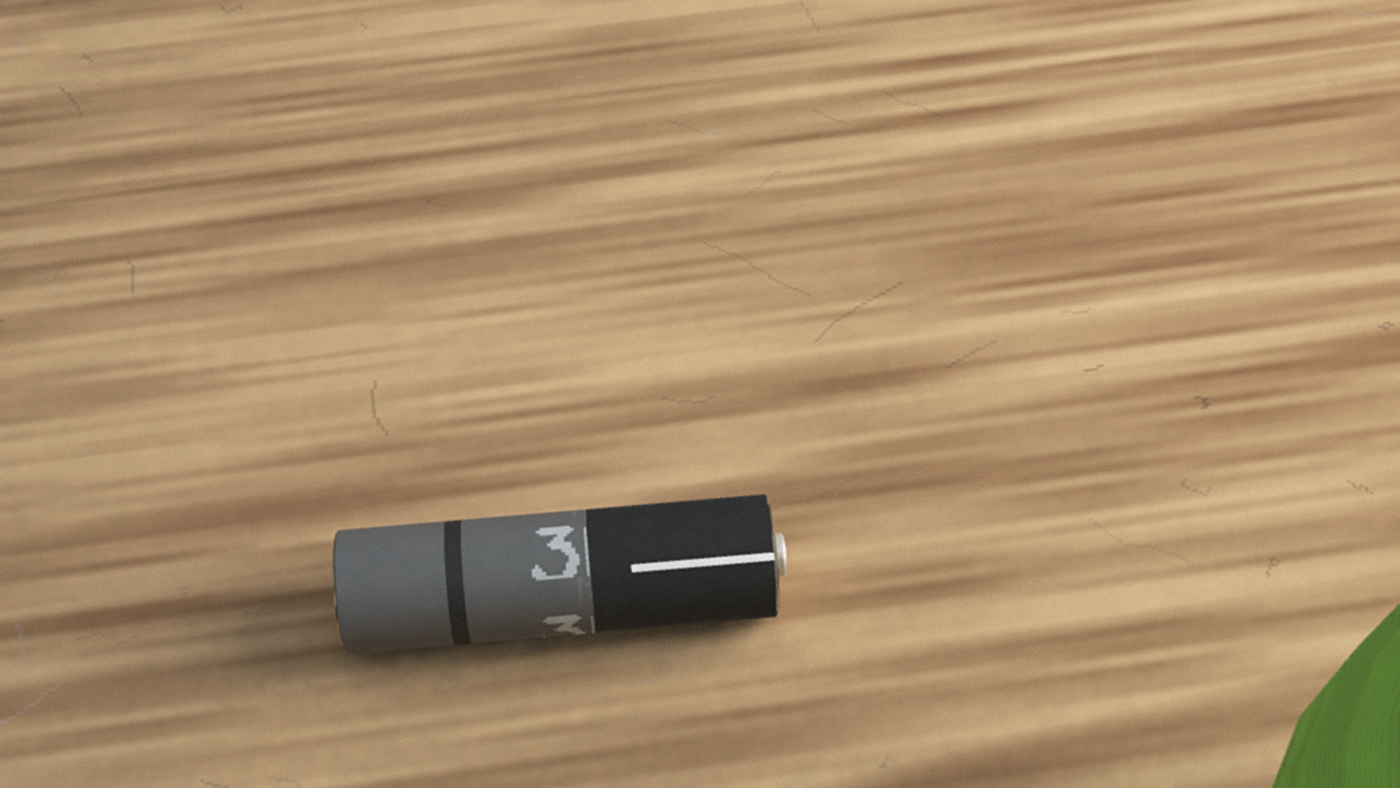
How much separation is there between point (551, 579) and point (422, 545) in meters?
0.01

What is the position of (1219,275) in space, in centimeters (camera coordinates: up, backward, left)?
(1.5, -31.7, -6.8)

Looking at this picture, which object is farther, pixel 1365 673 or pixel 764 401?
pixel 764 401

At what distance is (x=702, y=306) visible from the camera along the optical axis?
31.5 centimetres

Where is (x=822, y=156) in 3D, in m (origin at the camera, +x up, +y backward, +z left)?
(0.033, -0.333, -0.017)

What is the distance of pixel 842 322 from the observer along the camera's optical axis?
313 millimetres

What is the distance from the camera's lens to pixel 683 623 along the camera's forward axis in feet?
0.91

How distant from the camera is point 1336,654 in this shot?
279mm

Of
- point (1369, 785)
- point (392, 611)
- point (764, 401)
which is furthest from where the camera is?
point (764, 401)

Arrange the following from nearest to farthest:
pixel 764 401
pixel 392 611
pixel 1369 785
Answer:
1. pixel 1369 785
2. pixel 392 611
3. pixel 764 401

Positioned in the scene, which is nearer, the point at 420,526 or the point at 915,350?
the point at 420,526

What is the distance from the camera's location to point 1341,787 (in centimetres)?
20.6

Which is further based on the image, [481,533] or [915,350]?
[915,350]

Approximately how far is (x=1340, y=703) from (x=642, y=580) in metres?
0.09

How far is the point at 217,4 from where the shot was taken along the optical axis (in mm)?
355

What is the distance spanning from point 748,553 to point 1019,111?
94 millimetres

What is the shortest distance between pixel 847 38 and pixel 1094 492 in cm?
8.6

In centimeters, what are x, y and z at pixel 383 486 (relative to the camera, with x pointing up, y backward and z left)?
(-1.1, -29.8, 3.9)

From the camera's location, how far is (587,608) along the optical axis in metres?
0.27

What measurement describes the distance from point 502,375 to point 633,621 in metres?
0.05

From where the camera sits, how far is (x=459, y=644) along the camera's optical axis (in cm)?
27.8

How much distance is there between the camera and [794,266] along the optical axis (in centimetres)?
32.0

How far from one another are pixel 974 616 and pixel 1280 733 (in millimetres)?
37
